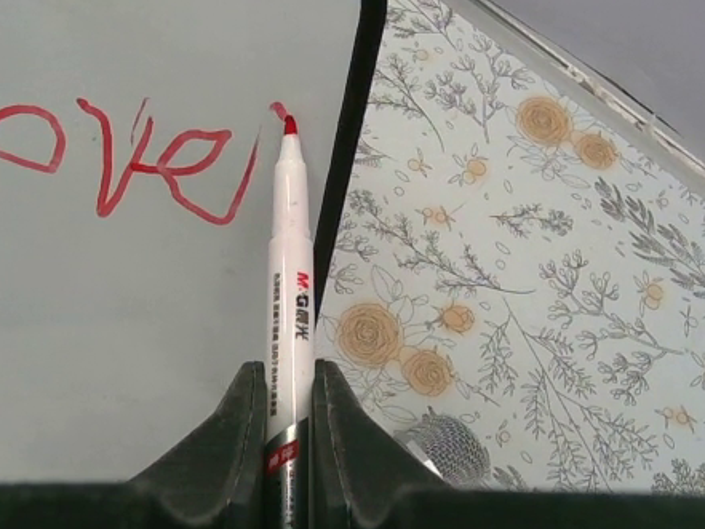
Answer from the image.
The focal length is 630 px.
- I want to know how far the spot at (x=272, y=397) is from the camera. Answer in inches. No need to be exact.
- Approximately 4 inches
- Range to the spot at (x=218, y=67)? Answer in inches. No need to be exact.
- Approximately 6 inches
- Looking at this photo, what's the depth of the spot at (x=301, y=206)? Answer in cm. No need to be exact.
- Approximately 14 centimeters
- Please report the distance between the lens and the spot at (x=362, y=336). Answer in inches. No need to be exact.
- Approximately 15 inches
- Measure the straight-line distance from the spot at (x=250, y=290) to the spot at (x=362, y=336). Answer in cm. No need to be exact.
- Approximately 18 centimeters
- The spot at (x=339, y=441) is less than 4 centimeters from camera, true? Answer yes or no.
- No
